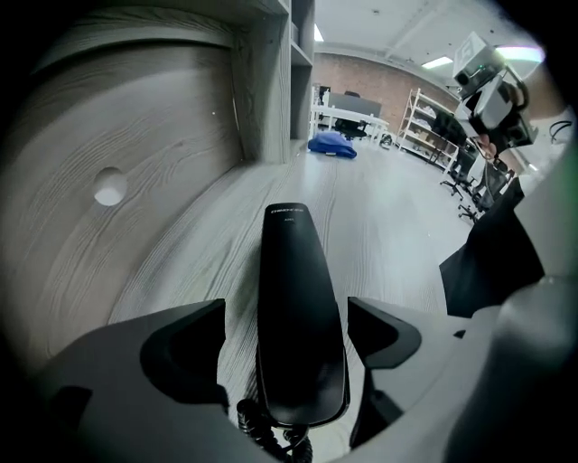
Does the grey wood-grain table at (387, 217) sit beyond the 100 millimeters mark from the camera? yes
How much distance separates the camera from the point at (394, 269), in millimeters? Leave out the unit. 155
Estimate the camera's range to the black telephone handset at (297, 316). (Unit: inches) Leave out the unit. 3.7
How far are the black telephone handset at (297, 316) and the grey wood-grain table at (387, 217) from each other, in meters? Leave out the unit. 0.232
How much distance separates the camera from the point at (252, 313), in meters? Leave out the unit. 0.126
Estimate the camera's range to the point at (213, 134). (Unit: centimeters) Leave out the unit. 23.0
